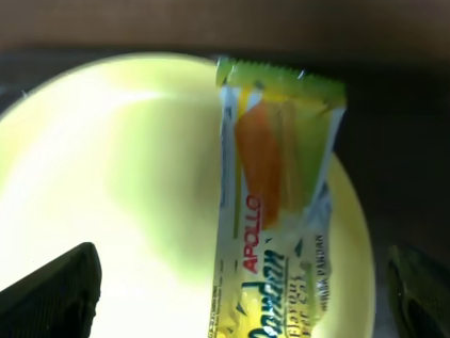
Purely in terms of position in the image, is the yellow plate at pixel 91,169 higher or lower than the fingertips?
The yellow plate at pixel 91,169 is higher in the image.
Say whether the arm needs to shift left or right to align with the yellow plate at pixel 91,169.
Should be left.
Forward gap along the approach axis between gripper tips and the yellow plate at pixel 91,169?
The yellow plate at pixel 91,169: 8.1 centimeters.
